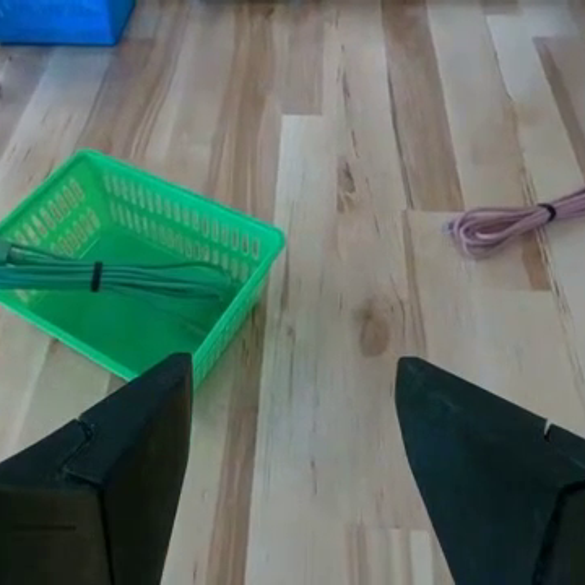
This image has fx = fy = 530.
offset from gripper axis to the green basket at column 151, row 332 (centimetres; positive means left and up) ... 7.0, -7.4
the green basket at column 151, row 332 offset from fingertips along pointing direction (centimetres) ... 19.9
